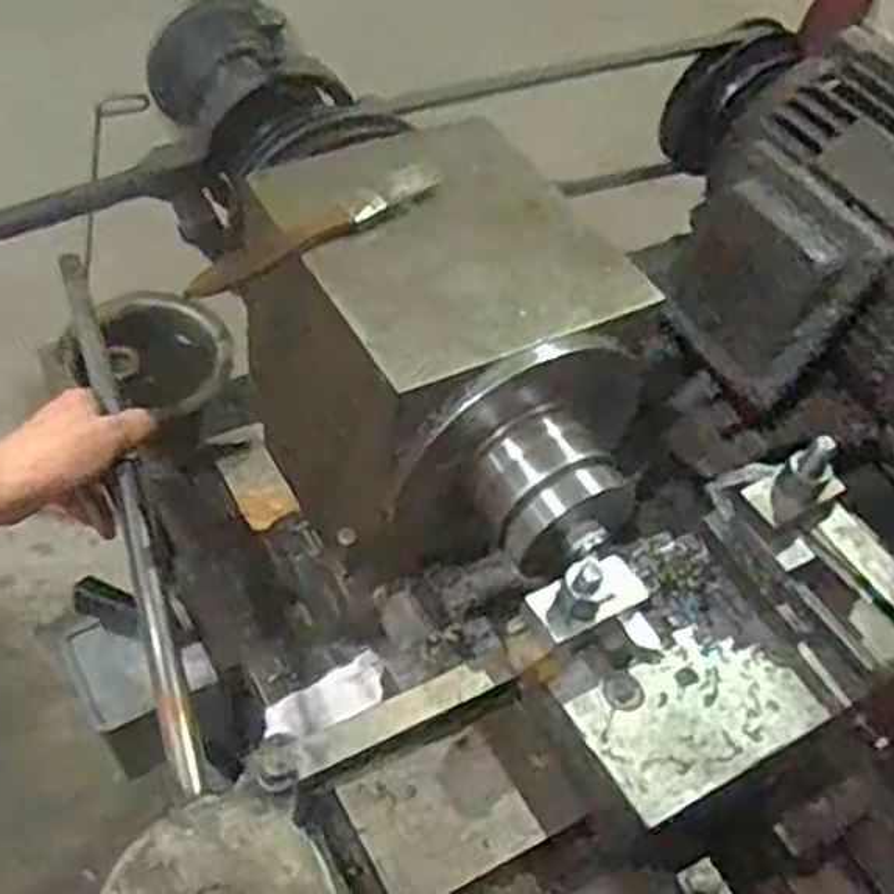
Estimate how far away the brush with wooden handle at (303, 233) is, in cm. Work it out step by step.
Edges: (187, 297), (437, 173)
Physical size ≈ 14.2 cm
Apparent size = √((437 − 187)² + (297 − 173)²) = 279 px
Focal length ≈ 1010 px
Distance from the camera = focal length × physical size ÷ apparent size = 1010 × 14.2 ÷ 279 = 51.4 cm
